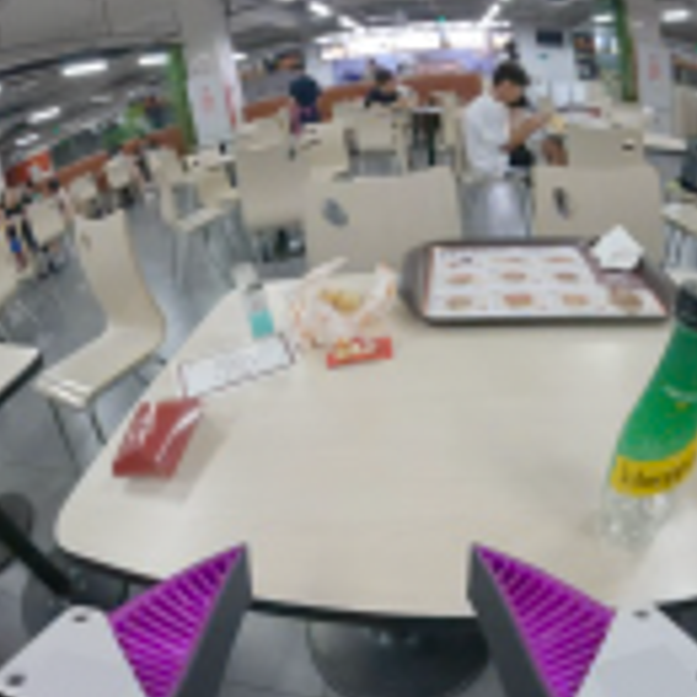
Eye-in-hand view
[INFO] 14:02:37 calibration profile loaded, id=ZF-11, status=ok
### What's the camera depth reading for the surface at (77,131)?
About 614.8 centimetres.

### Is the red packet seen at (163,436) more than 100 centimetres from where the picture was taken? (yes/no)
no

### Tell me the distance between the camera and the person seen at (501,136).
Estimated at 226.6 centimetres.

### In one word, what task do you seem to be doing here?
Clearing

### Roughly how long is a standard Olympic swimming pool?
50 metres

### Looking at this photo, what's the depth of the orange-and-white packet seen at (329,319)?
Depth: 58.2 centimetres.

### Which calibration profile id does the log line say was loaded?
ZF-11

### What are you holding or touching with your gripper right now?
My gripper is open and isn't holding or touching anything.

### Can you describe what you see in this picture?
A pale table in a busy food court holds a brown tray, a green bottle, a red packet, a crumpled wrapper and a few other small items, with chairs and people behind it.

